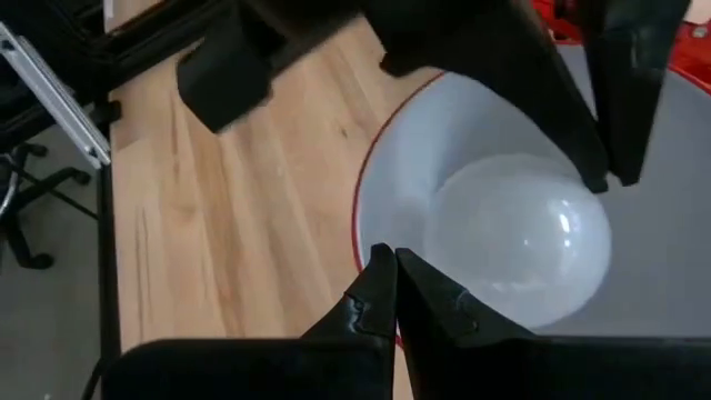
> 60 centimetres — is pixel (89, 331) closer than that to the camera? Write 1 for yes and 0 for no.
0
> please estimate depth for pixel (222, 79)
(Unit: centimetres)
approx. 8.3 centimetres
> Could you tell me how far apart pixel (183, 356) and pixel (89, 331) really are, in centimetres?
approx. 161.6 centimetres
